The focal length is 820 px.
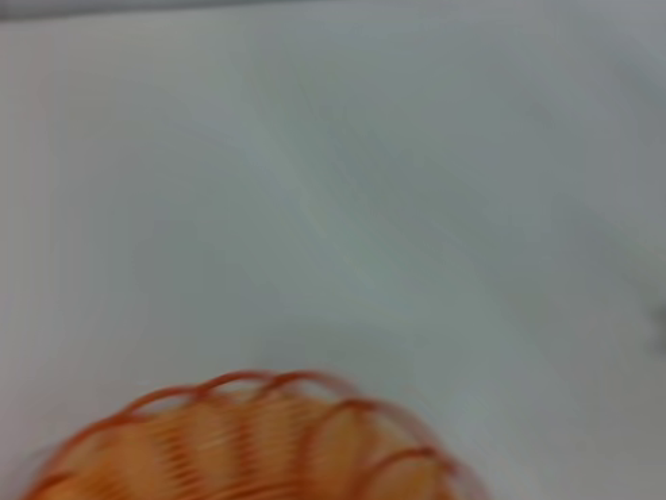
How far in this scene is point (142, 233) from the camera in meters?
0.389

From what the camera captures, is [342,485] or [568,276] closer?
[342,485]

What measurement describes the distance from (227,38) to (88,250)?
7.51 inches

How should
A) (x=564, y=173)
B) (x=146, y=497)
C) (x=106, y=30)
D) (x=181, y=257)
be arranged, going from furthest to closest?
(x=564, y=173) → (x=106, y=30) → (x=181, y=257) → (x=146, y=497)

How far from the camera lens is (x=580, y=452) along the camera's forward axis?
426 mm

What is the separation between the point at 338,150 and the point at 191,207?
11.2 cm

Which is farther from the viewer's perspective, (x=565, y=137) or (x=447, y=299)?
(x=565, y=137)

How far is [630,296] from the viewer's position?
0.522 m

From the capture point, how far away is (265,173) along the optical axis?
448mm

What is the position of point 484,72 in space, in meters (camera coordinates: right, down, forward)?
(0.110, -0.129, 0.608)

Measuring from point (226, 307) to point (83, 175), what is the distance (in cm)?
9.5

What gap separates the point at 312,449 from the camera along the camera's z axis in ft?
1.137

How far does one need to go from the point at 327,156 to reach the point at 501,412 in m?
0.174

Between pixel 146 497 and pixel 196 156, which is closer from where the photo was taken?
pixel 146 497

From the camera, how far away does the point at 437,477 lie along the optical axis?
0.373m

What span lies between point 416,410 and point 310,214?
12.0 cm

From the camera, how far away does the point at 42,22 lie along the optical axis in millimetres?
445

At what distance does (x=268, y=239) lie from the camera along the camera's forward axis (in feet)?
1.378

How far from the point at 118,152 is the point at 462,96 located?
0.262 m

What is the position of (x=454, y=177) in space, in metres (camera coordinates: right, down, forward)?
(0.076, -0.045, 0.518)

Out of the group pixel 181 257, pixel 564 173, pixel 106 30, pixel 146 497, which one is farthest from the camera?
pixel 564 173

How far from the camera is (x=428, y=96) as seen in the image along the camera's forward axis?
1.834ft

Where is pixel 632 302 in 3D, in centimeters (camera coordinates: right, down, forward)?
(18.6, 3.3, 51.9)
